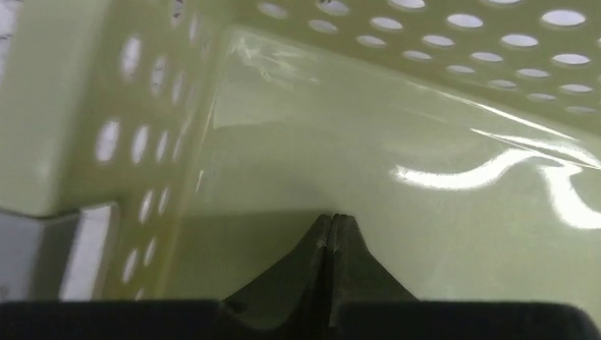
**Question:** How far does pixel (388, 178) sit from pixel (80, 87)? Measure in centimetres.
**Answer:** 10.2 cm

**Question:** In terms of distance to the camera, which is greater: pixel (24, 67) or pixel (238, 333)?
**Answer:** pixel (24, 67)

**Question:** Camera distance of pixel (541, 203)? Measure in centimetres.
**Answer:** 15.6 cm

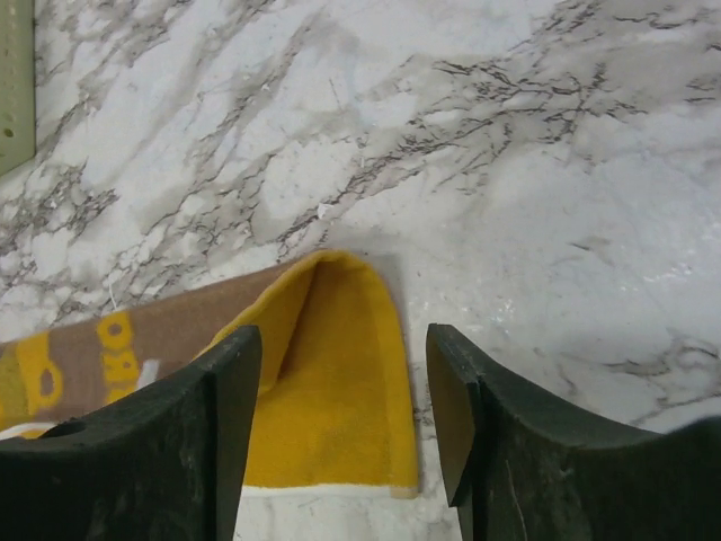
**Question:** How far does pixel (461, 33) sit from pixel (597, 344)? Measure in centimetres.
**Answer:** 15.6 cm

**Question:** Camera distance of pixel (536, 267)? Measure in centimetres.
**Answer:** 20.8 cm

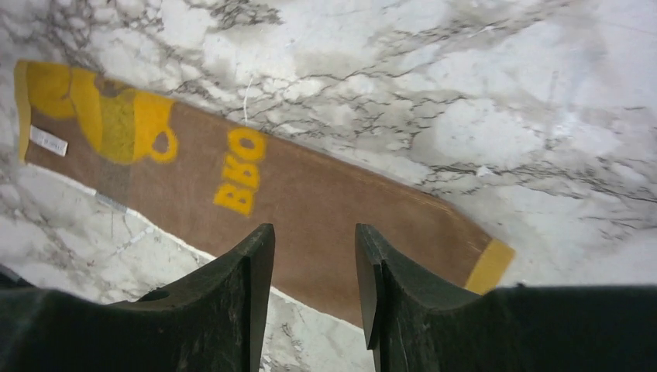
**Question:** How far does pixel (153, 22) sit from pixel (464, 102)? Measure in centimetres.
**Answer:** 28.3 cm

**Question:** Camera distance of pixel (344, 341)? Measure in centimetres.
**Answer:** 28.4 cm

